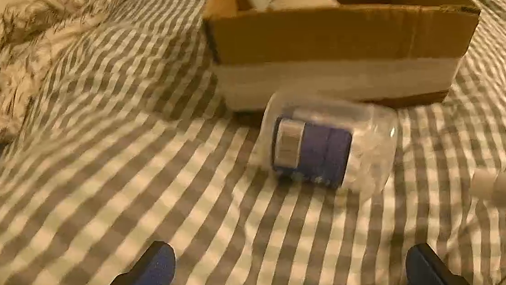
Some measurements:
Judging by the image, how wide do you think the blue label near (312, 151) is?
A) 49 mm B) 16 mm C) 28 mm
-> A
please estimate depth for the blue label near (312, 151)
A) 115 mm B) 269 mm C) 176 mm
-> C
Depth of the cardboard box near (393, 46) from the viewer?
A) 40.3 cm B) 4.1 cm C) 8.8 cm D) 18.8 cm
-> D
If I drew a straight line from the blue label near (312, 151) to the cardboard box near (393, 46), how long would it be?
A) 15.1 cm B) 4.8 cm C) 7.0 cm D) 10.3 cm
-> D
